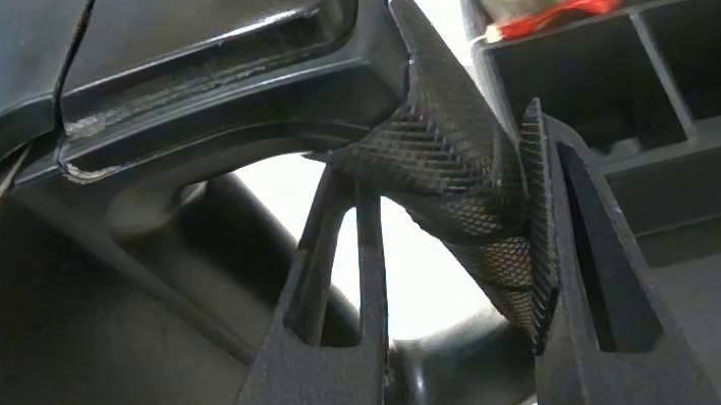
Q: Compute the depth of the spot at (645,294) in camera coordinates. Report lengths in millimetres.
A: 82 mm
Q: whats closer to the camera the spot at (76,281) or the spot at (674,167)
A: the spot at (76,281)
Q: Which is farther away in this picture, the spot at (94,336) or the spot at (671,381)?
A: the spot at (94,336)
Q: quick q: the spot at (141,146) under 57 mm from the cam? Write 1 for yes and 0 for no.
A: 0
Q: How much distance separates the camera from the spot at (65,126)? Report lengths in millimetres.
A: 83 mm
